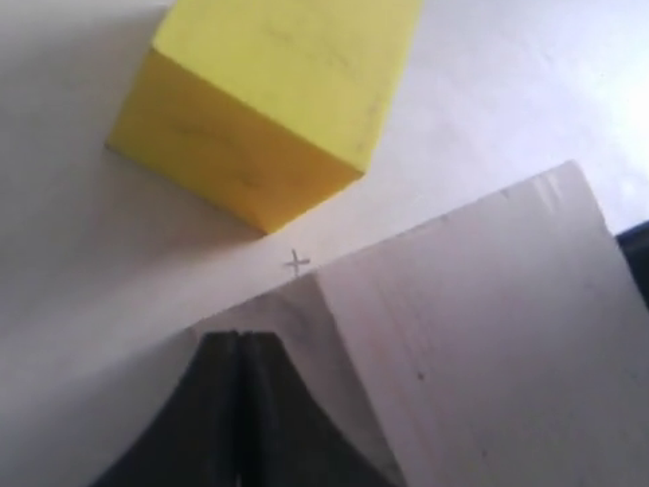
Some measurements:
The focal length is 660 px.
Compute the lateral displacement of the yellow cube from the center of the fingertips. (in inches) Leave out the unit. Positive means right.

+0.1

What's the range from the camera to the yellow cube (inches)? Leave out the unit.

5.9

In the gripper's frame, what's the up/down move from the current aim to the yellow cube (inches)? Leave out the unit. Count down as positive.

-1.6

